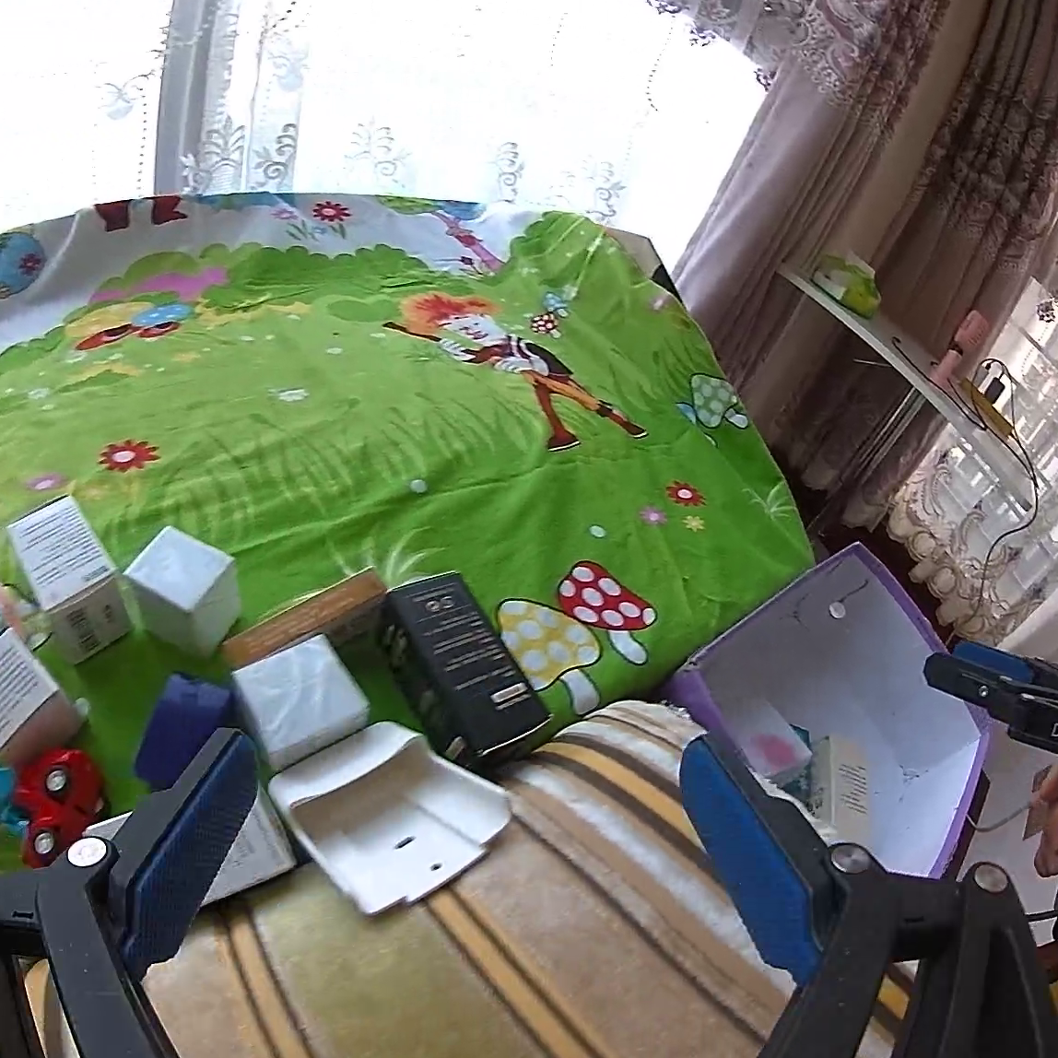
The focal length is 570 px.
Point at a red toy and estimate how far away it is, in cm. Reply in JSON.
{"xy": [57, 802], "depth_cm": 15.9}
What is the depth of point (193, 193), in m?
0.512
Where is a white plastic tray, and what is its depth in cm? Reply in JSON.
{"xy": [398, 816], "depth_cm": 20.1}
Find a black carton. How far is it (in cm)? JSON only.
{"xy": [463, 668], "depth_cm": 23.5}
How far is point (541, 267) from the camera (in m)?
0.564
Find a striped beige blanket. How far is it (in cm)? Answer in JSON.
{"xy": [523, 954], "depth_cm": 13.9}
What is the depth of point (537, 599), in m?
0.320
